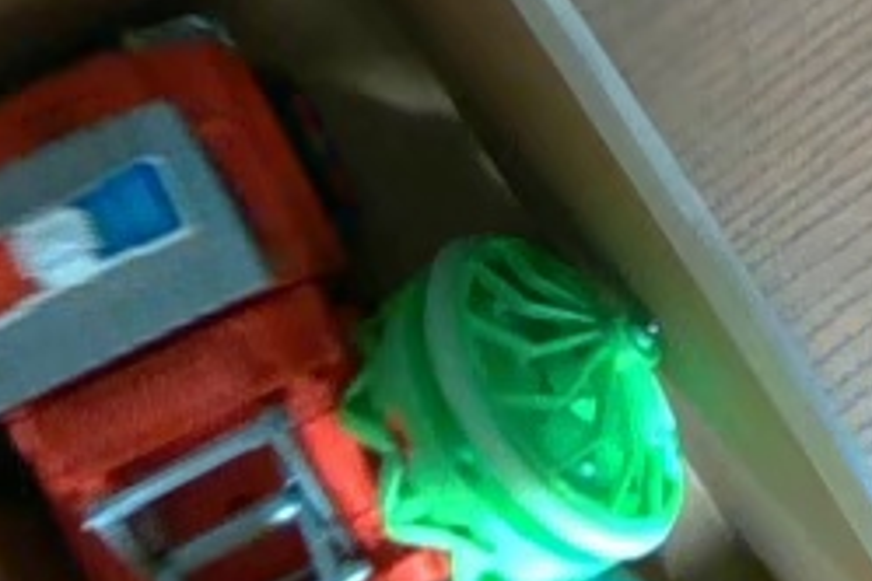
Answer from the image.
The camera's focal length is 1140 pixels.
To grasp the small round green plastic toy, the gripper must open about 1.5 in.
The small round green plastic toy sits 5.6 in from the camera.
